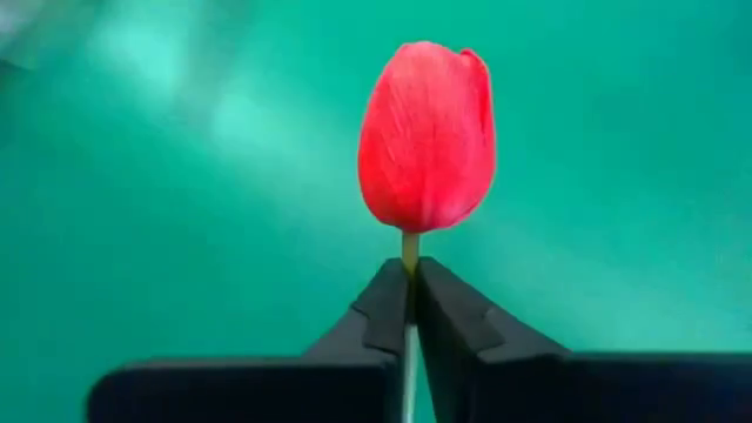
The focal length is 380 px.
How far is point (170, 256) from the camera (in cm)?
22.6
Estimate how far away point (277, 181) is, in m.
0.221
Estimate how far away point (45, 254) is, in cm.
25.1
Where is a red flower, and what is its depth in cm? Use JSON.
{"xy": [427, 153], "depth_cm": 9.0}
